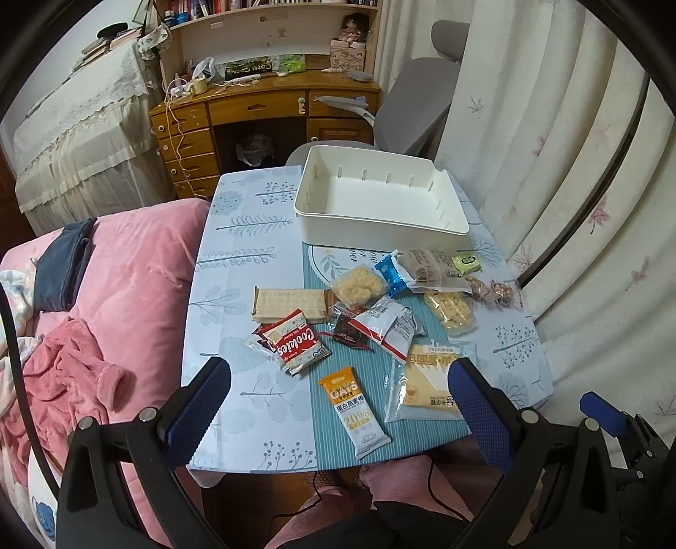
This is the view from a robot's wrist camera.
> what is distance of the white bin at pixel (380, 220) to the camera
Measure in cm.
~41.1 cm.
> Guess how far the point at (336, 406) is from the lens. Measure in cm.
~32.0 cm.
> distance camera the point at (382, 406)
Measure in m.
~0.341 m.
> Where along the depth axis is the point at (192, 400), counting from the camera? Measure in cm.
~7.7 cm.
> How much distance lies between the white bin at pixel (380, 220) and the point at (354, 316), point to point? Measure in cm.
~16.0 cm.
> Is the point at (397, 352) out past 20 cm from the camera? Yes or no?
Yes.
